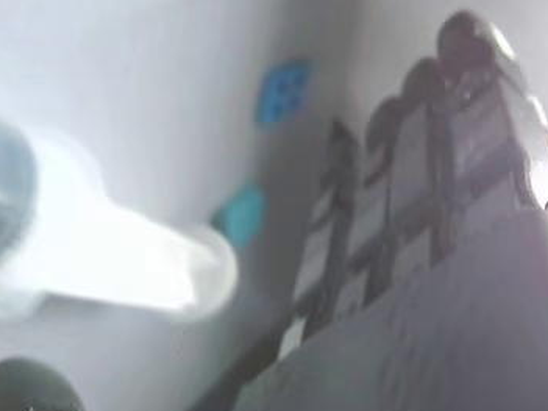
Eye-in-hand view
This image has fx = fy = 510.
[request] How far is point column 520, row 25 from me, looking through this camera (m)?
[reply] 0.283 meters
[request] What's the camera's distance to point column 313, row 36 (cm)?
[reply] 33.3 centimeters
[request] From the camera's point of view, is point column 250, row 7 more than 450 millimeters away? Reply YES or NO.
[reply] NO
